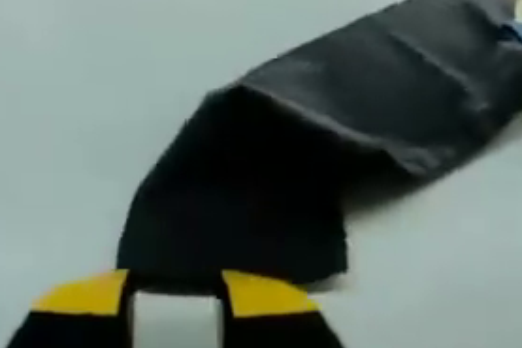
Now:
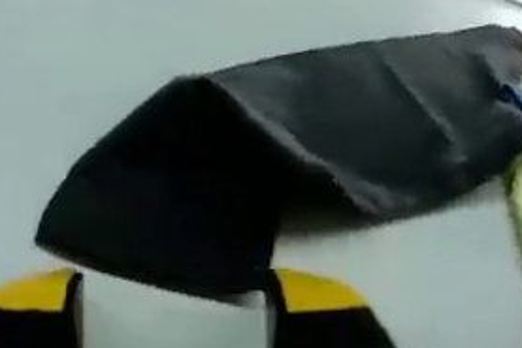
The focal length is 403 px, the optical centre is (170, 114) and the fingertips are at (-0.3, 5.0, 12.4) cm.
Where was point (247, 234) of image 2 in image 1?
[316, 222]
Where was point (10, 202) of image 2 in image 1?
[70, 246]
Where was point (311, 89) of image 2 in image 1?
[328, 75]
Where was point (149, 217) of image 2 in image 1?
[212, 231]
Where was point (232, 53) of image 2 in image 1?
[242, 58]
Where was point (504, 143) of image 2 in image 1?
[517, 80]
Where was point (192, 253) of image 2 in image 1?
[264, 254]
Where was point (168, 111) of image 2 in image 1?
[212, 124]
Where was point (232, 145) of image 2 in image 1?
[282, 143]
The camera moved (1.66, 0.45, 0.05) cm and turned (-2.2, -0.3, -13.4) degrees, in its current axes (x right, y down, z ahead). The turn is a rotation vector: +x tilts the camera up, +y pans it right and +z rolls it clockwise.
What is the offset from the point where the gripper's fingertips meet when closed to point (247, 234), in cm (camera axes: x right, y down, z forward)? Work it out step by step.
Match in image 1: (316, 222)
Lens distortion: too large to triangulate
Depth ≈ 15.4 cm
Right of the camera ≈ 3.1 cm
Down from the camera ≈ 4.8 cm
From the fingertips = (right, down, depth) − fingertips = (3.1, 4.8, 15.4) − (-0.3, 5.0, 12.4) = (3.4, -0.2, 3.0) cm
Would closing now pinch that exact spot? no
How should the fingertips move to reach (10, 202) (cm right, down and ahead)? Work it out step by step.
Match in image 1: (70, 246)
Lens distortion: too large to triangulate
Depth ≈ 15.9 cm
Right of the camera ≈ -6.8 cm
Down from the camera ≈ 3.7 cm
From the fingertips = (right, down, depth) − fingertips = (-6.8, 3.7, 15.9) − (-0.3, 5.0, 12.4) = (-6.5, -1.3, 3.5) cm
Would closing now pinch that exact spot? no
